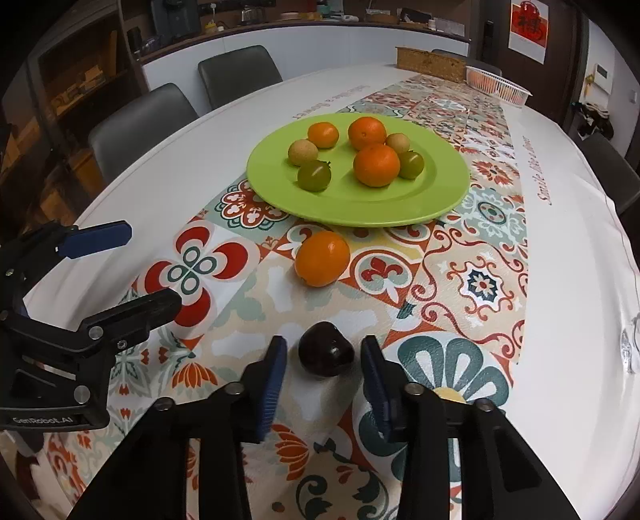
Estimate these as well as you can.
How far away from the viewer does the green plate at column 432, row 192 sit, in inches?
approx. 7.3 in
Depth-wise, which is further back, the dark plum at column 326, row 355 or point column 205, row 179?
point column 205, row 179
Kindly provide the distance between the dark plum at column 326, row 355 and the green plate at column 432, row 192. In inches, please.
approx. 6.2 in
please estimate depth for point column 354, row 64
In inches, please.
approx. 27.2 in
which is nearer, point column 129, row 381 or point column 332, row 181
point column 129, row 381
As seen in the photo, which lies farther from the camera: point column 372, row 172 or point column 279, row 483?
point column 372, row 172
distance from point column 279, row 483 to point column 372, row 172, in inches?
approx. 8.8 in
